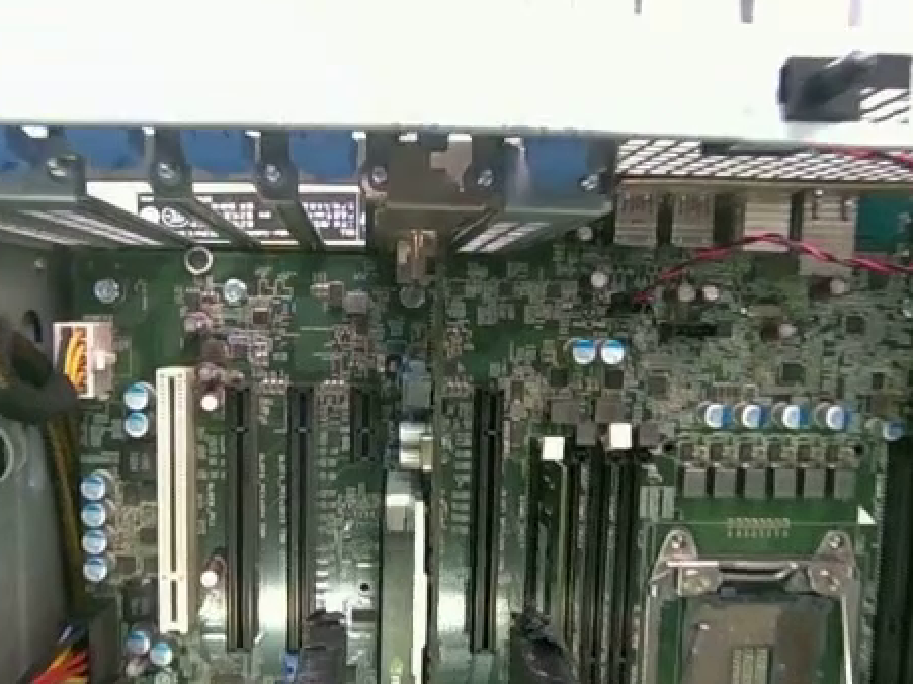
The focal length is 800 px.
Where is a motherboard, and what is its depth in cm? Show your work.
Position in the image: (614, 434)
Opposite edges: (86, 576), (886, 499)
Apparent size = √((886 − 86)² + (576 − 499)²) = 804 px
Actual size ≈ 27.3 cm
Depth = focal length × actual size ÷ apparent size = 800 × 27.3 ÷ 804 = 27.2 cm
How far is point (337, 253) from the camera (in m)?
0.260
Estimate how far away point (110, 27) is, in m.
0.108
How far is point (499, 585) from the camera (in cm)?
27.1
